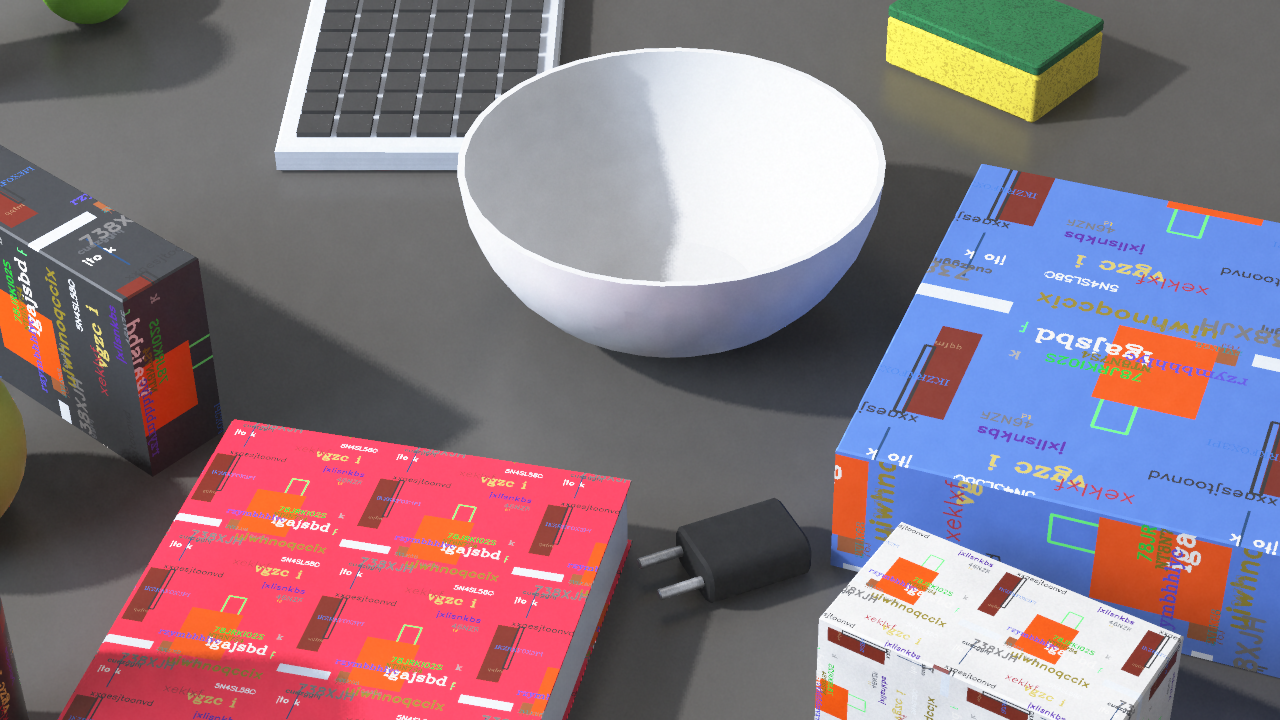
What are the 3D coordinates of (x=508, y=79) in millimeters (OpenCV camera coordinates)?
(-64, -137, 1232)

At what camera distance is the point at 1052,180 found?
1.08 metres

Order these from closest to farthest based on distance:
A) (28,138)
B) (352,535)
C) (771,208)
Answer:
1. (352,535)
2. (771,208)
3. (28,138)

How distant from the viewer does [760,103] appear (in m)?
1.14

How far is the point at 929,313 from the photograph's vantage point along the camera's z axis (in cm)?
100.9

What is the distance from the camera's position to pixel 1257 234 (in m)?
1.05

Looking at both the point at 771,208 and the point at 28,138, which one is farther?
the point at 28,138

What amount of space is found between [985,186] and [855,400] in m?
0.11

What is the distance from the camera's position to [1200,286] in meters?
1.02

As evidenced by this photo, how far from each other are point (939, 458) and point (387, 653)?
0.22 m

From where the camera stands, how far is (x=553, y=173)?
3.746 feet

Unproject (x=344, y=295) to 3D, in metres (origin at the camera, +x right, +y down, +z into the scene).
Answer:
(-0.131, -0.029, 1.123)

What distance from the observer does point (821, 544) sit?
991 millimetres

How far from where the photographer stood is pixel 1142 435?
37.33 inches

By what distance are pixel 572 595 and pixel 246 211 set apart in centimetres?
33.6

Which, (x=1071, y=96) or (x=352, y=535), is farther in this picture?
(x=1071, y=96)

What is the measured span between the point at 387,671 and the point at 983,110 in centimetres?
48.7
